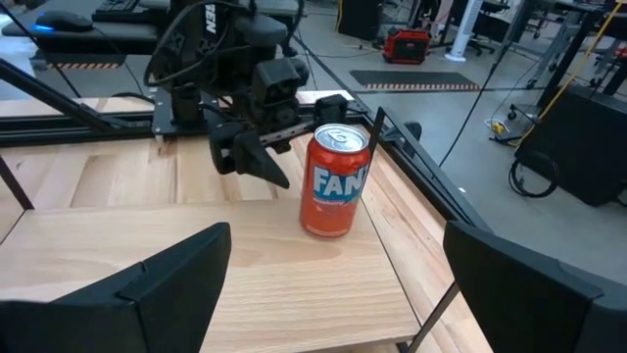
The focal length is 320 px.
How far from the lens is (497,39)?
162.80 inches

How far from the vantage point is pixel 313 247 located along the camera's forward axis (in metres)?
0.362

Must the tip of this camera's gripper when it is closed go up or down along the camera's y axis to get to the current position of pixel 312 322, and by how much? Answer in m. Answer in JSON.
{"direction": "down", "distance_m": 0.113}

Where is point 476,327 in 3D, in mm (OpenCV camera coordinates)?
(185, 167, 352)

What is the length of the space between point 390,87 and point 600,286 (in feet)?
10.945

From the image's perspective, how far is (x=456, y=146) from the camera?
7.983 feet

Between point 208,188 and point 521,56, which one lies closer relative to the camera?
point 208,188

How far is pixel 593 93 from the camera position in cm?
191.9

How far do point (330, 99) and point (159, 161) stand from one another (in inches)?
12.29

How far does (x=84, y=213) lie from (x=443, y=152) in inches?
91.96

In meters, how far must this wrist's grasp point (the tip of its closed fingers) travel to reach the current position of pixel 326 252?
0.258

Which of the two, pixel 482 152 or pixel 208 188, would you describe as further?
pixel 482 152

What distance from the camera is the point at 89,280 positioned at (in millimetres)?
300

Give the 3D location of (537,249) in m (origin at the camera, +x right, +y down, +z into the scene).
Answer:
(1.177, 0.370, 1.637)

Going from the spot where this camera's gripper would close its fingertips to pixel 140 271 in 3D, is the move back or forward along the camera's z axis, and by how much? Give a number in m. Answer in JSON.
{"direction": "back", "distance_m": 0.039}

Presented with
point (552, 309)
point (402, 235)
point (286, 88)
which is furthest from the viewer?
point (402, 235)

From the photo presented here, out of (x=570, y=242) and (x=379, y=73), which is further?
(x=379, y=73)

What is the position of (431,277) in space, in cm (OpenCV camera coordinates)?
(15.3, 12.5, 40.2)

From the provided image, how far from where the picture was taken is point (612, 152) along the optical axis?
1808 mm

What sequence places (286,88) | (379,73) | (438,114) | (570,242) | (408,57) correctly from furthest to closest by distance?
1. (408,57)
2. (379,73)
3. (438,114)
4. (570,242)
5. (286,88)

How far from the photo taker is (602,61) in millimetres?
2387

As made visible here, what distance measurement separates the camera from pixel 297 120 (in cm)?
41.5

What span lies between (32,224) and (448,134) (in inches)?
104.31

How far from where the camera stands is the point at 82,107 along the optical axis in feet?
1.727

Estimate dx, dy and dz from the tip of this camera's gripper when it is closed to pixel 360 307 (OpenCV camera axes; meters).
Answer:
(0.037, 0.107, 0.199)

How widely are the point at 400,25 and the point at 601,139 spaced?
3.153 meters

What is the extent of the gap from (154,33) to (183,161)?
1.875 ft
